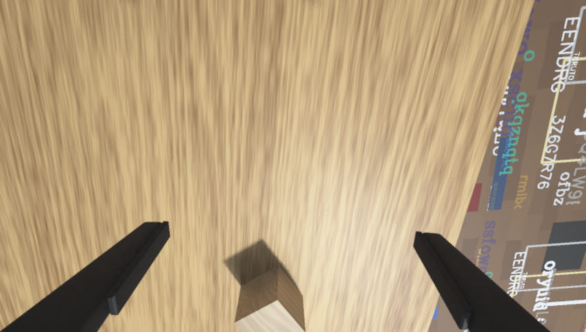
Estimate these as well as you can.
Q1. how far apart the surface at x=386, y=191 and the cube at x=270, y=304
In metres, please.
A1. ~0.108 meters

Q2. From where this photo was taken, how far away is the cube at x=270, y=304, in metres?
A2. ~0.213 meters

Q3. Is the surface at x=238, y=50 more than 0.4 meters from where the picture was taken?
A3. No

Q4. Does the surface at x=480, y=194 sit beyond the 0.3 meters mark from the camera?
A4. No

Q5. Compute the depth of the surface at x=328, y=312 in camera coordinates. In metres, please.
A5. ~0.263 meters

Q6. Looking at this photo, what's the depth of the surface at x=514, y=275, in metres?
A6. ~0.254 meters

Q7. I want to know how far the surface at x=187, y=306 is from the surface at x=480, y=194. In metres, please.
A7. ~0.233 meters

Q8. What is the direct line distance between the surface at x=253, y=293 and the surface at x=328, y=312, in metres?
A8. ~0.069 meters

